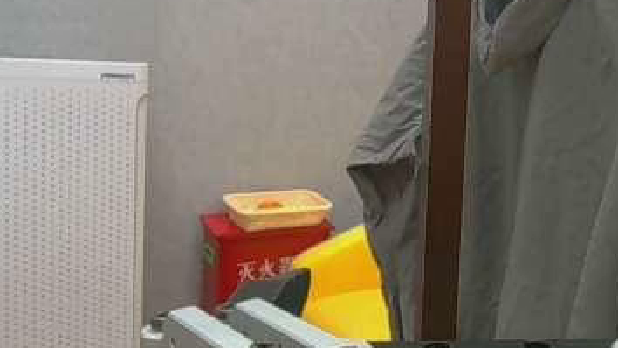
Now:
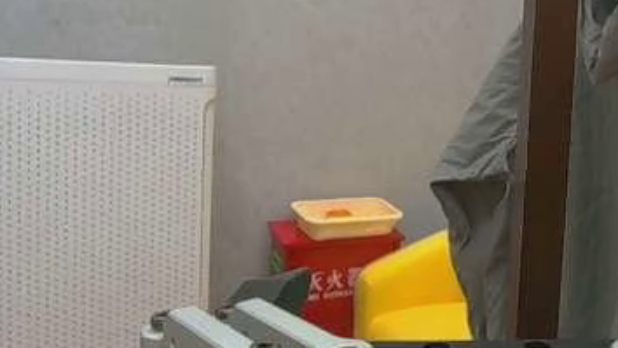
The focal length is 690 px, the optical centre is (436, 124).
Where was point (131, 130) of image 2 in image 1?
[64, 125]
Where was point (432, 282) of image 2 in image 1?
[360, 268]
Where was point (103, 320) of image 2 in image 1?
[37, 313]
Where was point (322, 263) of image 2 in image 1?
[254, 252]
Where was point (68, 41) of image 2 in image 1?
out of view
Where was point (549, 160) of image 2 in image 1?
[453, 139]
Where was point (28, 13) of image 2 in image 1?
out of view
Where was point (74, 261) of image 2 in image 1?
[6, 255]
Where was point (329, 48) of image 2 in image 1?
[259, 45]
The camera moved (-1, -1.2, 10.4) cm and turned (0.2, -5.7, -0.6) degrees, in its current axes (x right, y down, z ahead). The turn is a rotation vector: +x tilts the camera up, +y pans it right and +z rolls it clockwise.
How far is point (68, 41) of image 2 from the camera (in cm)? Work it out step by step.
Match in image 1: out of view, so can't triangulate
Depth by eye ≈ 174.6 cm
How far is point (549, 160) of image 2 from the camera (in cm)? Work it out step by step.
Match in image 1: (453, 139)
Lens distortion: small
Without the rotation = (453, 139) rotated by (-0.2, 5.7, 0.6) degrees = (522, 142)
Shift in x = 522 - 549 = -27 px
Pixels from centre = 522 - 436 = 86 px
Depth = (focal length × move right - pixels from centre × move ahead) / shift = (690 × (-1) - 86 × 10.4) / (-27) = (-690 - 894.4) / (-27) = -1584.4 / (-27) = 58.7 cm
